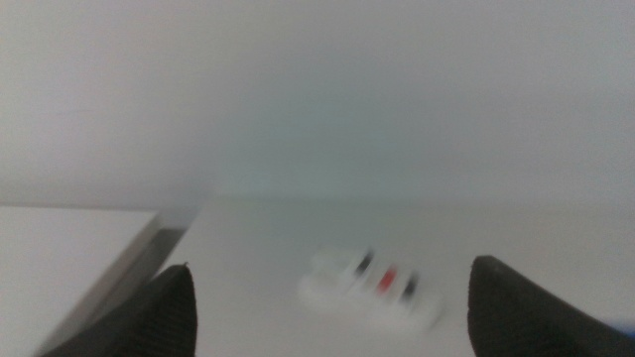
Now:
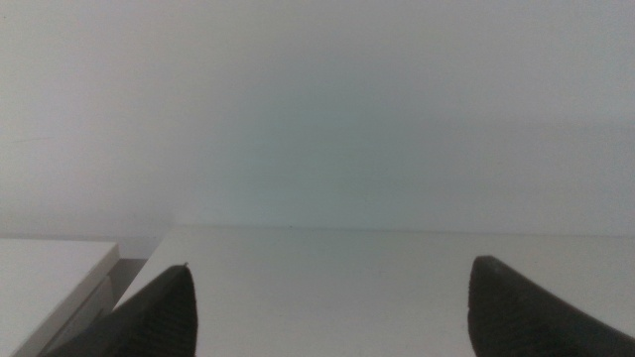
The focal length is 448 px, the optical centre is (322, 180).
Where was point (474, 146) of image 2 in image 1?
[547, 31]
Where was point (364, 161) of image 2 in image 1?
[421, 66]
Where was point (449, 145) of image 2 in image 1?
[518, 34]
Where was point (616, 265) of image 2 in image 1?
out of view
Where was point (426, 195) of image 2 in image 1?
[493, 95]
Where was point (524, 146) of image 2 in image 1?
[606, 23]
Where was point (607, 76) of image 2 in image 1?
out of view
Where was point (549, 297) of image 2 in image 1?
on the gripper
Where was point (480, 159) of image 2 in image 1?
[555, 45]
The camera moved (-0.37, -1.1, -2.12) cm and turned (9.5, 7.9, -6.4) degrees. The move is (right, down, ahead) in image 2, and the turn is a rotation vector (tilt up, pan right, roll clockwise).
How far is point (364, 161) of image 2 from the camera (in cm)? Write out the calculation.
Same point in image 1: (421, 66)
Lens distortion: small
Without the rotation = (421, 66) rotated by (-9.5, -7.9, 6.4) degrees = (363, 152)
Parallax in y = 152 - 161 = -9 px, too small to triangulate
Depth by eye ≈ 63.1 cm
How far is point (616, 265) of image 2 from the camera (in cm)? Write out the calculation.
Same point in image 1: out of view, so can't triangulate
Depth by eye ≈ 58.6 cm
